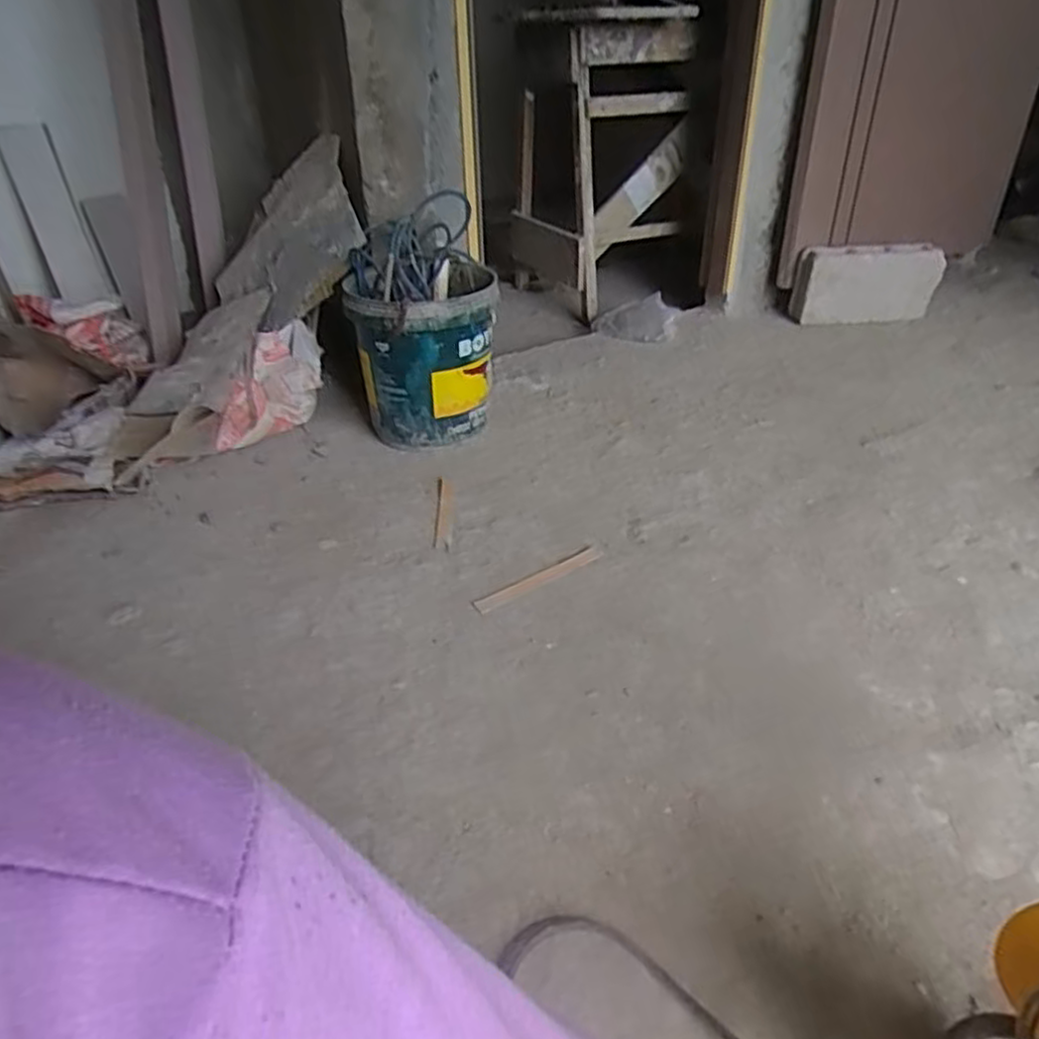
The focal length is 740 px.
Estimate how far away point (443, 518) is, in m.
1.33
